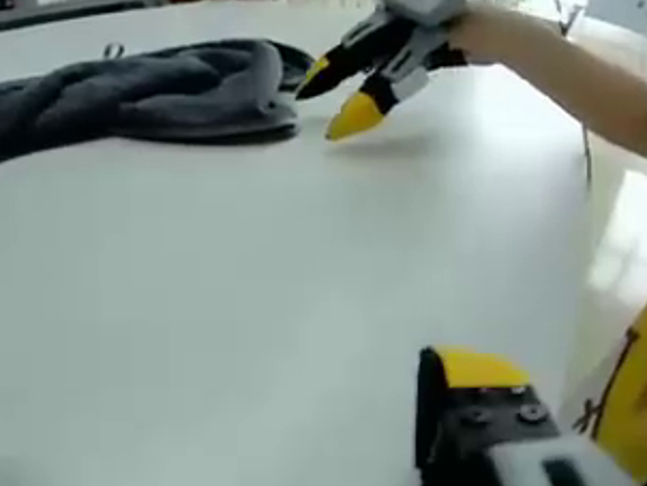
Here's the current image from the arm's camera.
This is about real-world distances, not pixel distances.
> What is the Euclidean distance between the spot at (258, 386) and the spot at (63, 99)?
31.0 cm.
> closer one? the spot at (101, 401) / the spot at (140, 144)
The spot at (101, 401).
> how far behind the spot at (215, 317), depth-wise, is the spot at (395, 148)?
18.9 cm.
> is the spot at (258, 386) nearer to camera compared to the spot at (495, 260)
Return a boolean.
True
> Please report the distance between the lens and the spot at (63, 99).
33.0 cm.
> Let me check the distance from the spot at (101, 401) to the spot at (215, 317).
6.7 cm.
